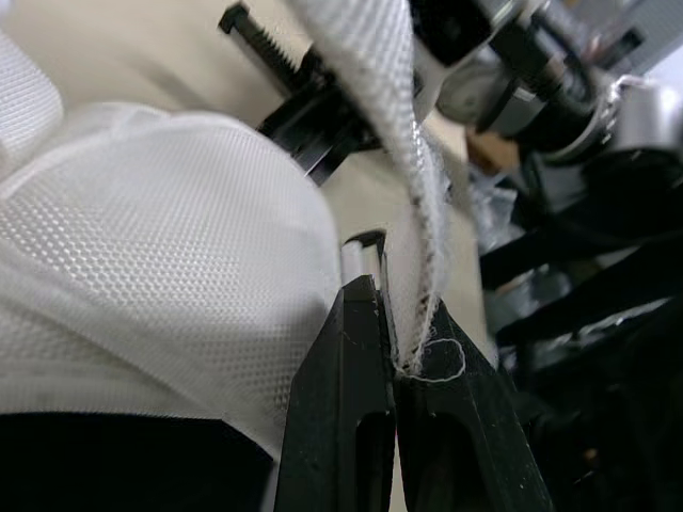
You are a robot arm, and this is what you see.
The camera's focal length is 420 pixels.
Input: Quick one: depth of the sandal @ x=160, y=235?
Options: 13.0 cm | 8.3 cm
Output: 8.3 cm
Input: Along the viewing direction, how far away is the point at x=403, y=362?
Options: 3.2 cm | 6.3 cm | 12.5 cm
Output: 6.3 cm
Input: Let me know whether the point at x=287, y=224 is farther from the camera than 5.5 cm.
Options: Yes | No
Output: Yes
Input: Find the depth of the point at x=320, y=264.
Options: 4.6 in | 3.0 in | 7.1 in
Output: 4.6 in
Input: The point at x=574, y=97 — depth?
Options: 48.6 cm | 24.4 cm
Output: 24.4 cm
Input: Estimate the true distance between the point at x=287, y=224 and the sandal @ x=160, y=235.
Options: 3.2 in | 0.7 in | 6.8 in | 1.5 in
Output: 1.5 in
